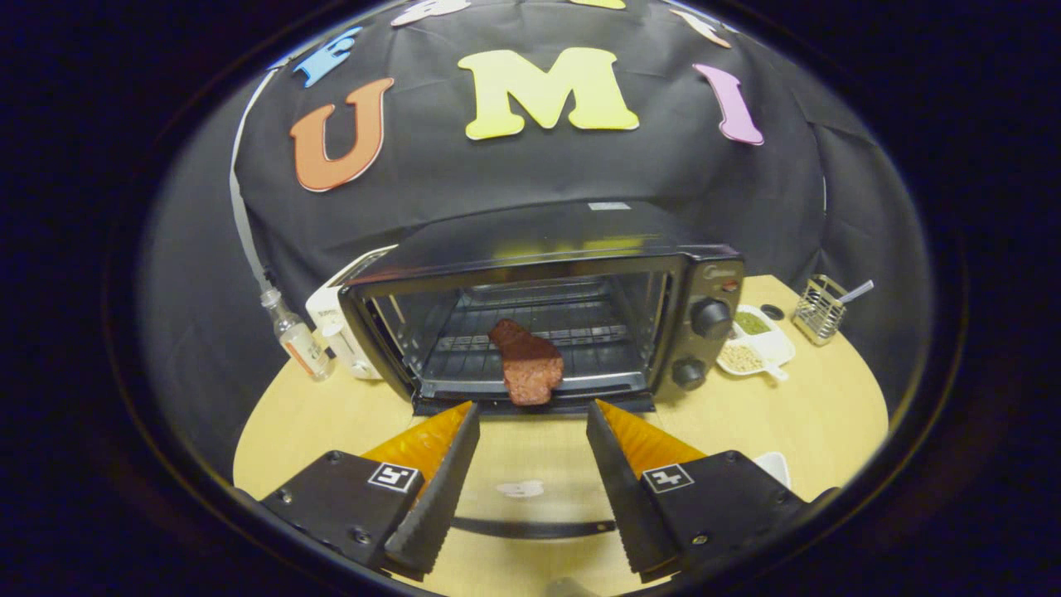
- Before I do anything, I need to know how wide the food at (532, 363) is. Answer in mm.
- ~56 mm.
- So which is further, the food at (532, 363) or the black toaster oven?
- The food.
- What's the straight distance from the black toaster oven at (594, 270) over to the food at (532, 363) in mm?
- ~127 mm.
